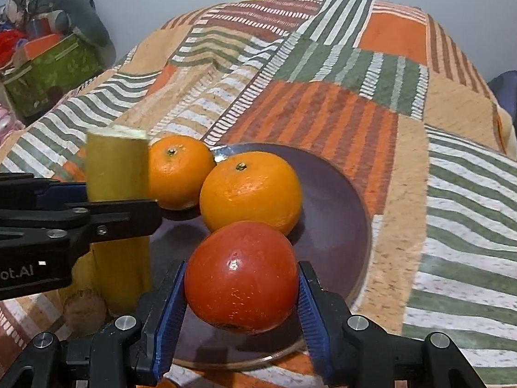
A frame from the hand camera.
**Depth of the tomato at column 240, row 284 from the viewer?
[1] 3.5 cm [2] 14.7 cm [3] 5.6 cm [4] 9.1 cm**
[4] 9.1 cm

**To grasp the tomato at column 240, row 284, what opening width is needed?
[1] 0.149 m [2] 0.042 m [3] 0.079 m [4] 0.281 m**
[2] 0.042 m

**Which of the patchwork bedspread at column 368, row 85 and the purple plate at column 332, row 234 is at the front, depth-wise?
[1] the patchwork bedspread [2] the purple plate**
[2] the purple plate

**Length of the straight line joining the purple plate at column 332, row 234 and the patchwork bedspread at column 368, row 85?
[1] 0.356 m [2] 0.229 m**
[2] 0.229 m

